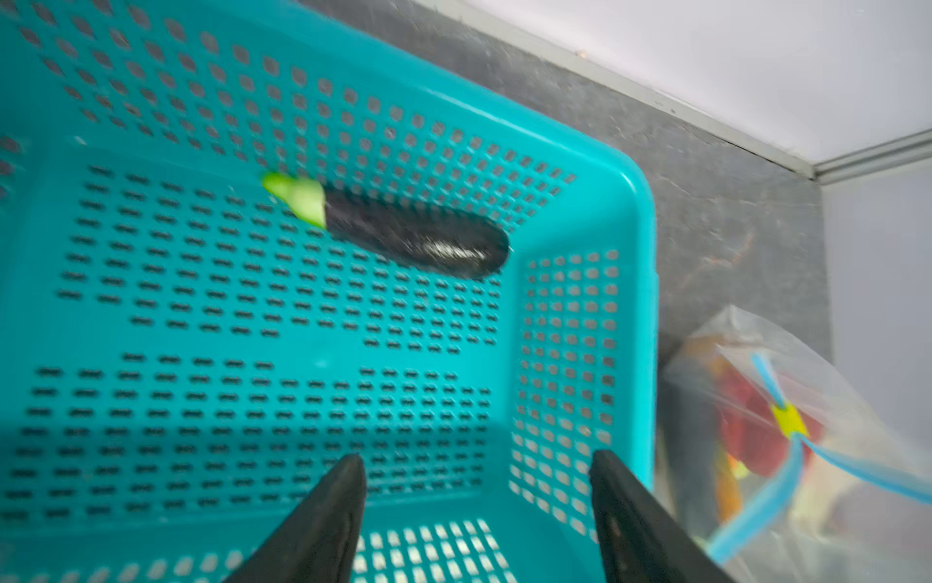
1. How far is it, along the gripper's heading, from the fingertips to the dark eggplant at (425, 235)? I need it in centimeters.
14.2 centimeters more.
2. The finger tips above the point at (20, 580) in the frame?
Yes.
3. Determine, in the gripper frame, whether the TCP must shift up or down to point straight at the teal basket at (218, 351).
In the gripper's own frame, the vertical direction toward the teal basket at (218, 351) is down.
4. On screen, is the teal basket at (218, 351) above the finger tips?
Yes.
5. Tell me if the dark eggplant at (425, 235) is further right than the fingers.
No.
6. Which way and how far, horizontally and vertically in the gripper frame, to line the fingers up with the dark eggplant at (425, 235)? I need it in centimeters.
Shift 2.7 centimeters to the left and 2.0 centimeters up.
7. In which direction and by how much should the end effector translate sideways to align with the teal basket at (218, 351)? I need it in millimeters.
Best guess: 146 millimeters to the left.
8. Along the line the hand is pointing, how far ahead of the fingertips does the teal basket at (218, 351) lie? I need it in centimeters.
Around 9.5 centimeters to go.
